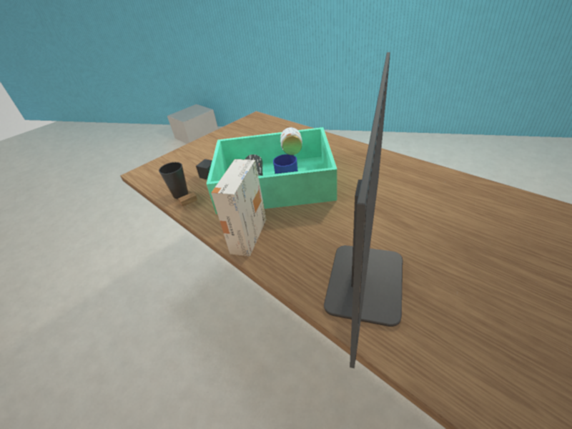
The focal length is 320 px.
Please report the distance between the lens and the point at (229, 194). approx. 76.1 cm
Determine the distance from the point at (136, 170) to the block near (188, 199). approx. 39.9 cm
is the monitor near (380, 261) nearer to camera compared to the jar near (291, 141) yes
